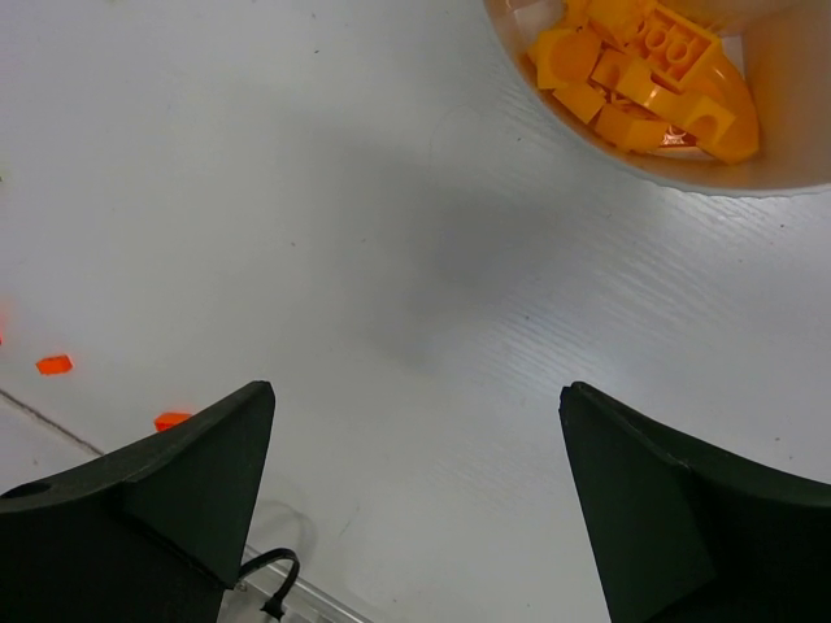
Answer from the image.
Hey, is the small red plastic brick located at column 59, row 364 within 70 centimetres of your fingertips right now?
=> Yes.
